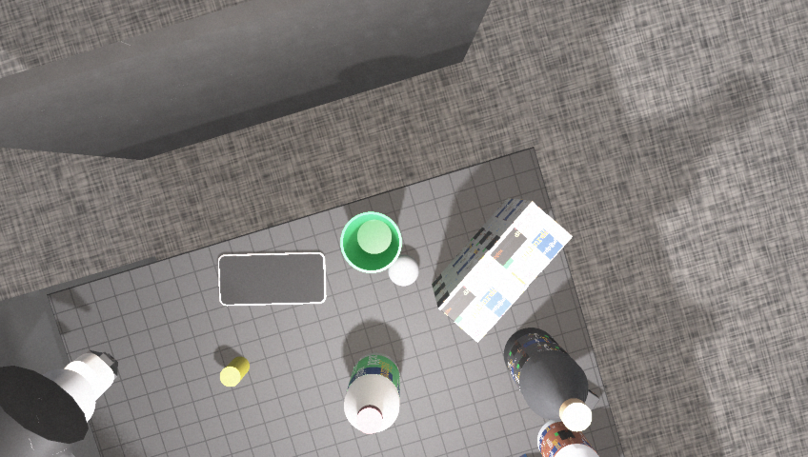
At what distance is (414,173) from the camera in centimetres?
173.5

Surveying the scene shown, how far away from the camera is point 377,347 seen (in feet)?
3.658

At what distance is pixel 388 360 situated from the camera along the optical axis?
1090 mm

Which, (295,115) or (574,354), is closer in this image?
(574,354)

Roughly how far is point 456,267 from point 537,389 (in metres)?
0.195

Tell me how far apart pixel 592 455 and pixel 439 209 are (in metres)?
0.377

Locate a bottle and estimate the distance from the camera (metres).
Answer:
[373, 393], 0.946 metres

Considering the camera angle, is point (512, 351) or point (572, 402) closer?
point (572, 402)

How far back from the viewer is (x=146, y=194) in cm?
173.8

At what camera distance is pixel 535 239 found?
2.919ft

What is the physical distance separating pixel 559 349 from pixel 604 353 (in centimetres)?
83.3

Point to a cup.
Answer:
[371,242]

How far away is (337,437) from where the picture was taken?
1.122 meters

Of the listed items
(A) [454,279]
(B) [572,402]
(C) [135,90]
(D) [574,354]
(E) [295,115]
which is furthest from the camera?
(E) [295,115]

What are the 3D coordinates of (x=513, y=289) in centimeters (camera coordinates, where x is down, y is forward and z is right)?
(6.9, 89.3, 12.2)

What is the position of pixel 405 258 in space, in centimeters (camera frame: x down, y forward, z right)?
(4.0, 107.4, 0.2)

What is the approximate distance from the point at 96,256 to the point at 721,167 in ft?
4.525

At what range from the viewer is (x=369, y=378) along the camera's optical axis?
970 mm

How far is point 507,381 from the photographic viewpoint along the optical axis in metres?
1.117
